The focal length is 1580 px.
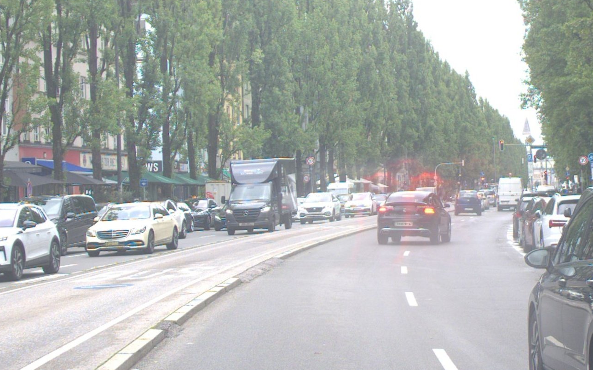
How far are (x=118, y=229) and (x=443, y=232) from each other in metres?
9.65

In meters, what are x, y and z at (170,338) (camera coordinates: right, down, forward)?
(-1.25, 1.52, 15.70)

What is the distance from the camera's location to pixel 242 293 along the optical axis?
2366 centimetres

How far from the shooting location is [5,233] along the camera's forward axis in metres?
32.6

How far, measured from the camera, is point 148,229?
150 ft

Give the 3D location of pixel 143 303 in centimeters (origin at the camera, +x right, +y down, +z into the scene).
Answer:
(-206, 158, 2116)

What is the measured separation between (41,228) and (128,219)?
40.8ft

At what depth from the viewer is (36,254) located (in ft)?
108

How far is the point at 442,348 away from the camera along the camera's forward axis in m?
15.7

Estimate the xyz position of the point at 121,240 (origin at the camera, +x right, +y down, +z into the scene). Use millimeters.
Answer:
(-5061, 1579, 45496)

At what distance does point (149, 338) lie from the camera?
15.6 meters

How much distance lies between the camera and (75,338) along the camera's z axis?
621 inches

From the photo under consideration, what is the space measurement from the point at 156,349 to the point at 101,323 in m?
3.36

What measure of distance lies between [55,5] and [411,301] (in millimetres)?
45614

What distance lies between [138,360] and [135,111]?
65829 mm

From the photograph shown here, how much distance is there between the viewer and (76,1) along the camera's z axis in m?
74.0

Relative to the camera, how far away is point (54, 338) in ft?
52.0
